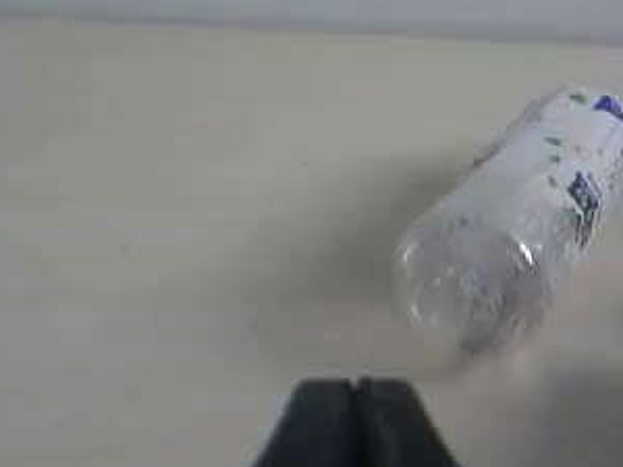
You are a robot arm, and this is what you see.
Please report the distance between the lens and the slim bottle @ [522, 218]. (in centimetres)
40.3cm
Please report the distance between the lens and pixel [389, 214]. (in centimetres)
51.5cm
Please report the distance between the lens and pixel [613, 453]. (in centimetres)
38.9cm
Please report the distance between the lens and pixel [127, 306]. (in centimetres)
43.9cm
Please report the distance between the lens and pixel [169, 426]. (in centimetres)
38.4cm
